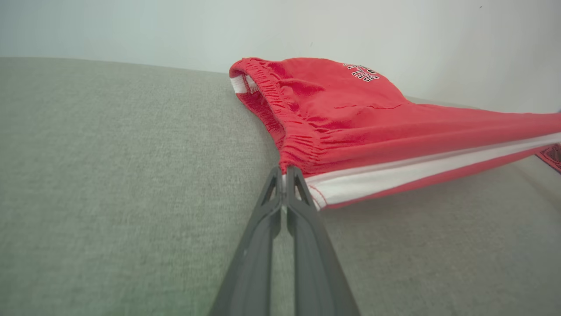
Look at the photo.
Straight-line distance, the spot at pixel [140, 45] to the spot at pixel [47, 191], in m?
Answer:
0.382m
I need to know: is the spot at pixel [140, 45] nearer the camera than the spot at pixel [68, 111] is?
Answer:
no
How far does the camera sit from the spot at pixel [205, 238], in m?
Answer:
0.121m
Please give distance of the spot at pixel [506, 43] from the spot at pixel [352, 49]. Measure in m.
Answer:
0.510m
Tell me the distance from the viewpoint to the spot at pixel [238, 44]. Measure in m.
Answer:
0.430m
I want to know how far the spot at pixel [47, 191] is from the camera. Measure in m.
Answer:
0.119m
